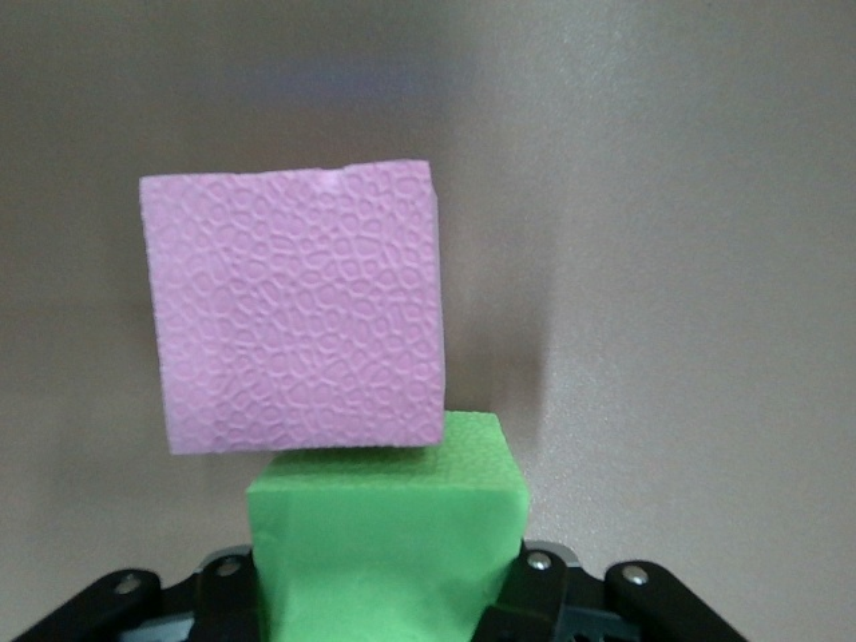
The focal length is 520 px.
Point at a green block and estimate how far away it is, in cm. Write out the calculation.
Location: (381, 545)
Opposite edges: (255, 552), (525, 518)
Size in the image = sqrt((525 - 255)^2 + (552 - 518)^2) = 272 px
True size ≈ 5.8 cm
Distance = focal length * true size / size in the image = 520 * 5.8 / 272 = 11.1 cm
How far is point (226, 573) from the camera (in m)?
0.111
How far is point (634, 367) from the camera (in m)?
0.172
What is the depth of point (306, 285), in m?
0.105
